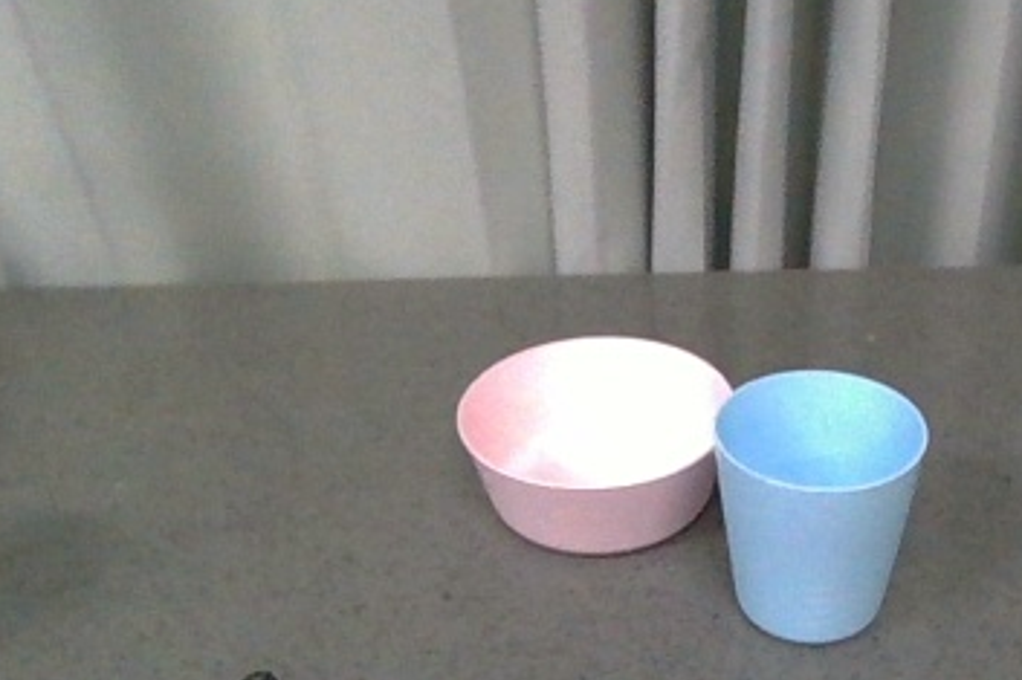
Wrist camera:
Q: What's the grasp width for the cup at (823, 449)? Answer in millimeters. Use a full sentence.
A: The width across the cup at (823, 449) works out to 67mm.
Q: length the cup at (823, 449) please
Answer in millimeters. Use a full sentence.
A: Judging from the image, the cup at (823, 449) is about 102mm long.
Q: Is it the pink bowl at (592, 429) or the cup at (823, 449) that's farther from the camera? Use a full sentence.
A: As for the pink bowl at (592, 429) and the cup at (823, 449), the farther away is the pink bowl.
